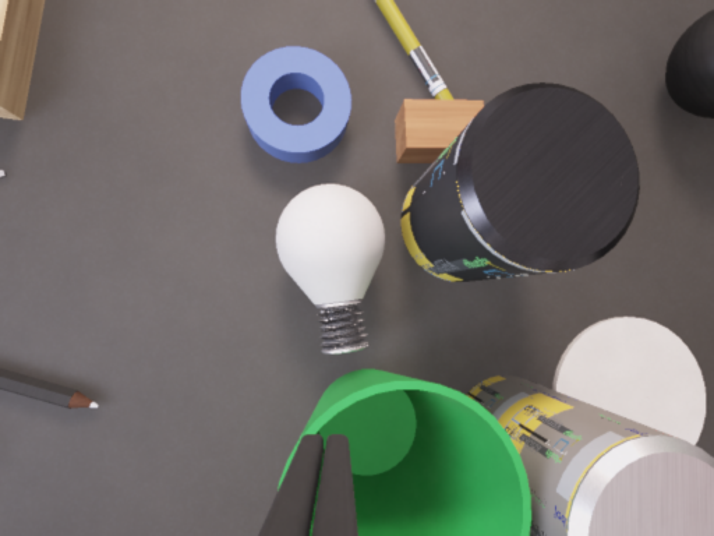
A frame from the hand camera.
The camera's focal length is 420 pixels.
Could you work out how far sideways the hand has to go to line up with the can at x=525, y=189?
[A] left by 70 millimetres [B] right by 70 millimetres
B
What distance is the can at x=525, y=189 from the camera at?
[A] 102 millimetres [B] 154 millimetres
B
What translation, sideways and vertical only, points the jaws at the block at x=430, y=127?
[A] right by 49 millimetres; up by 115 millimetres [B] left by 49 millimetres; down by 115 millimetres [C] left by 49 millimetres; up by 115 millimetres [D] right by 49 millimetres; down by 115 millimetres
A
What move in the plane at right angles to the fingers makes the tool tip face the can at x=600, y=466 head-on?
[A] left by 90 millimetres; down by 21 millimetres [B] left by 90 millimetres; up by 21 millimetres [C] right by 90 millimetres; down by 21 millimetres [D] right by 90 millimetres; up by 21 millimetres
C
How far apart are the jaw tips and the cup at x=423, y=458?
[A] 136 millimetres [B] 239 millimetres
A
